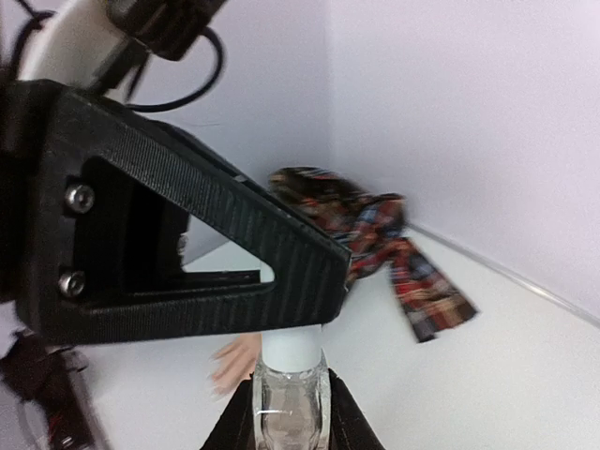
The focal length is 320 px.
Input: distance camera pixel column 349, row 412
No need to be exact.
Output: 7 cm
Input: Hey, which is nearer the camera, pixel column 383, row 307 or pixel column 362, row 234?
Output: pixel column 383, row 307
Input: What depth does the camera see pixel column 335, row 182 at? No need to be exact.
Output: 71 cm
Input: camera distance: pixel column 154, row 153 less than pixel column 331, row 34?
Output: yes
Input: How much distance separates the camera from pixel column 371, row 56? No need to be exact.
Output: 62 cm
